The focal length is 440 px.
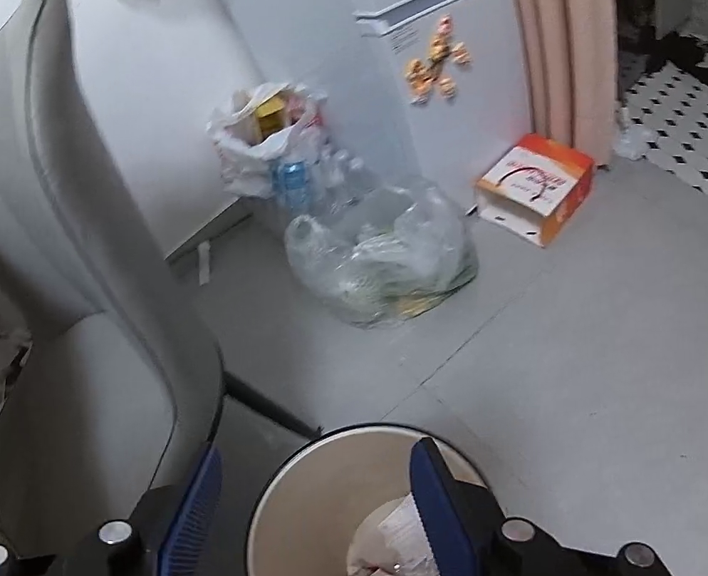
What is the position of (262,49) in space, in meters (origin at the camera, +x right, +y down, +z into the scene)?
(-0.215, -0.610, 0.976)

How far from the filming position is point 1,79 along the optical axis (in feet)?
1.213

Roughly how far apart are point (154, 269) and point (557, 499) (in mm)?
719

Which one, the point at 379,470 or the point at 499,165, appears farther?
the point at 499,165

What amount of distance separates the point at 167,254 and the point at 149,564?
1306 mm

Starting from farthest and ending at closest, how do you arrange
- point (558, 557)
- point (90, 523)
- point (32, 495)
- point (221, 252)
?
point (221, 252) → point (32, 495) → point (90, 523) → point (558, 557)

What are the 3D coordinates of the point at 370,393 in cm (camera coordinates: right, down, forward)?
(3.6, 21.5, 87.7)

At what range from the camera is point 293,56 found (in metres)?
0.908

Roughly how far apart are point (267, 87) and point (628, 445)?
1.151m

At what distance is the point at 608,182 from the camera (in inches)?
40.72

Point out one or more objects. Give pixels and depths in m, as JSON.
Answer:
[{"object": "waste bin", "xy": [285, 559], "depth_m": 0.396}]

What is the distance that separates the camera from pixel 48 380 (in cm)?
54.9

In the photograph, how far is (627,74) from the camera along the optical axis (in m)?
1.319

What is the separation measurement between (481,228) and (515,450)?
0.552m

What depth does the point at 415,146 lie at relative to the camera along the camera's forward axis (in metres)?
0.841

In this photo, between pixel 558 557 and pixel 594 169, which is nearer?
pixel 558 557

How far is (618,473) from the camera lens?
2.074 ft

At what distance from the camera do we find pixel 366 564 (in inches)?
19.68
